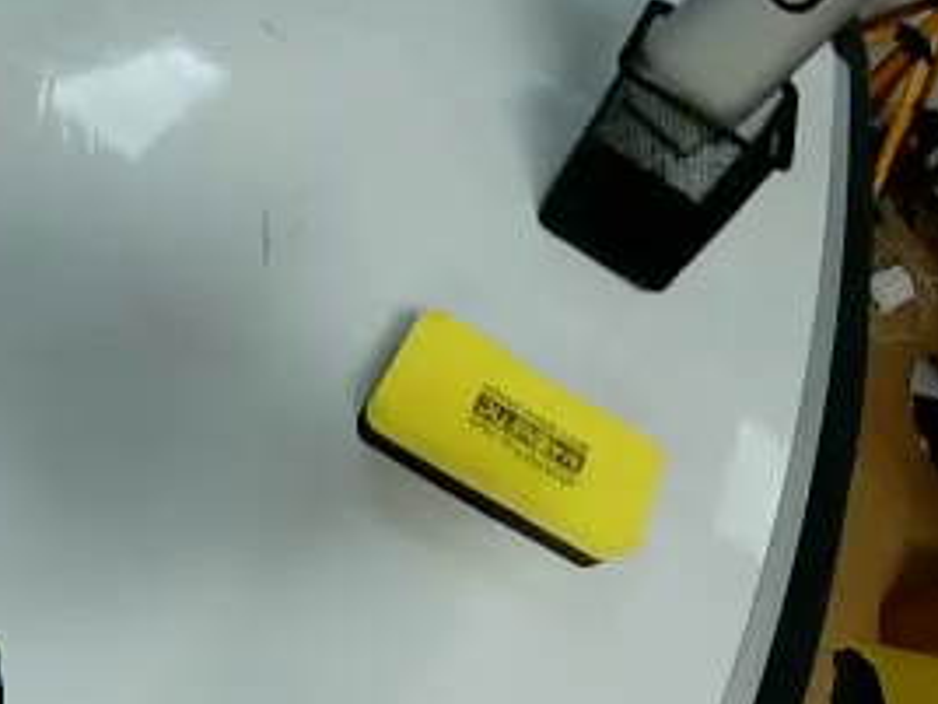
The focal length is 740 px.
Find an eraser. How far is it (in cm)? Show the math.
Position in the image: (512, 439)
Endpoints: (383, 361), (650, 522)
Size in pixels = √((650 − 383)² + (522 − 361)²) = 312 px
True size ≈ 11.9 cm
Distance = focal length × true size ÷ size in pixels = 740 × 11.9 ÷ 312 = 28.2 cm
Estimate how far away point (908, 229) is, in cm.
199.3
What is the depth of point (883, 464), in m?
1.479
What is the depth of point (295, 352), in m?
0.270
